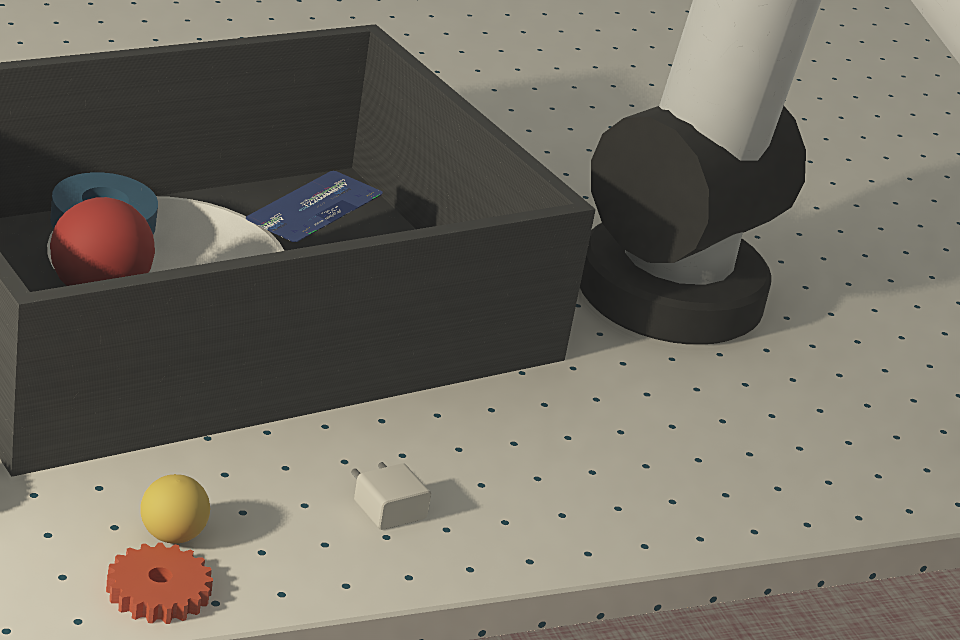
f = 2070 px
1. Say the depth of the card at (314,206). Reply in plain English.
The card at (314,206) lies at roughly 146.1 centimetres from the camera.
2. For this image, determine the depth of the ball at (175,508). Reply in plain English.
Looking through the camera, the ball at (175,508) is about 116.9 centimetres away.
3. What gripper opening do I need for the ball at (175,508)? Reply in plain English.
Width-wise, the ball at (175,508) comes in at 3.9 centimetres.
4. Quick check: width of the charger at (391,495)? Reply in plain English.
The breadth of the charger at (391,495) is about 4.3 centimetres.
